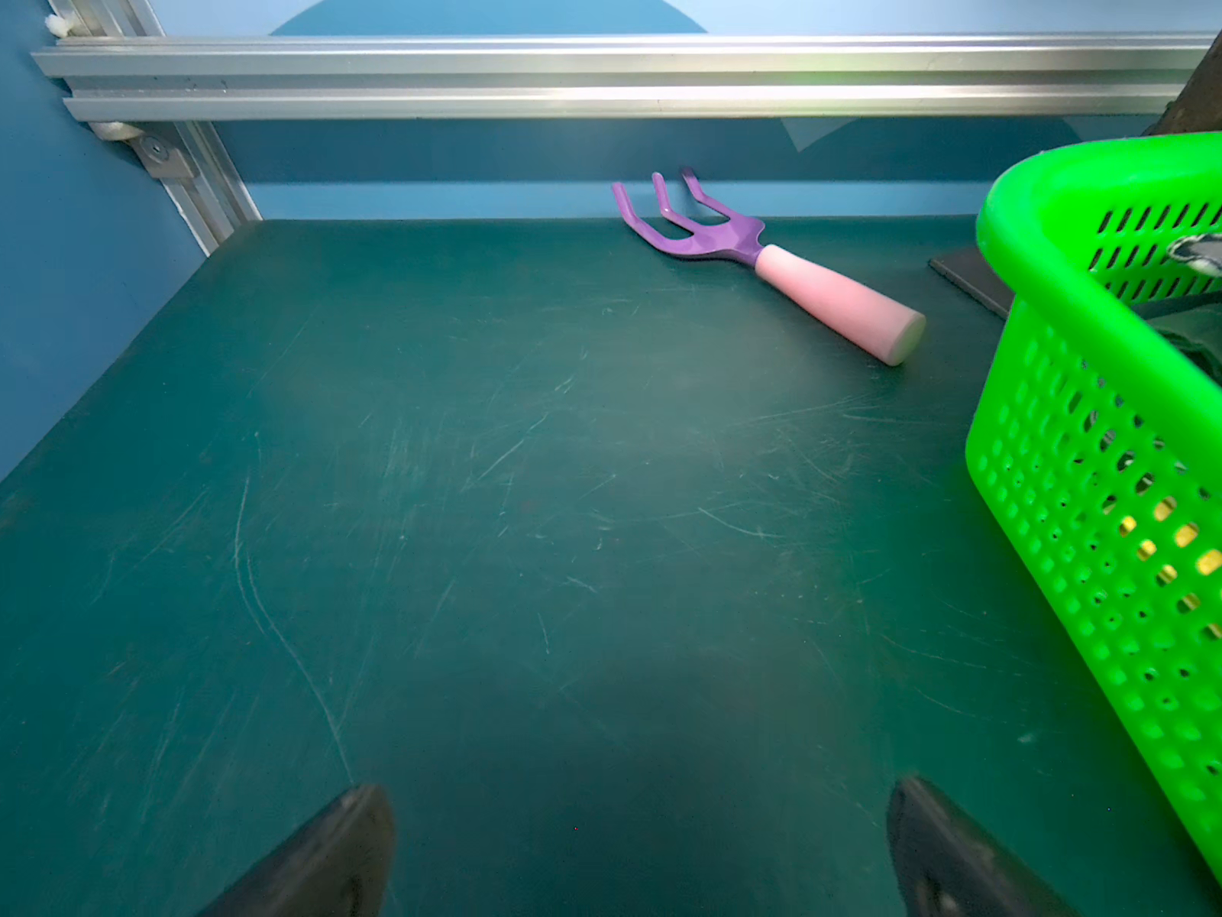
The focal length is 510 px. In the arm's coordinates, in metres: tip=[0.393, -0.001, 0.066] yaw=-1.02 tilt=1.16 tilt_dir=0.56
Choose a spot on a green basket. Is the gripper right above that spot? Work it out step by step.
Green basket: at (1204, 562)
Going straight down, the gripper lands at: (647, 816)
Offset right in the picture ≈ 0.142 m
Offset up in the picture ≈ 0.043 m
Picture right, in the arm's axes = (cos(yaw), sin(yaw)) = (cos(-1.02), sin(-1.02)) = (0.523, -0.852)
Picture up, in the arm's axes = (-sin(yaw), cos(yaw)) = (0.852, 0.523)
Move = offset right × picture right + offset up × picture up = 0.142 × (0.523, -0.852) + 0.043 × (0.852, 0.523) = (0.111, -0.098) m
Target = tip + move = (0.393, -0.001) + (0.111, -0.098) = (0.504, -0.099) m
Distance to move = √(0.111² + (-0.098)²) = 0.148 m
Lined up (within 0.02 m)? 0.148 ≥ 0.02, so no
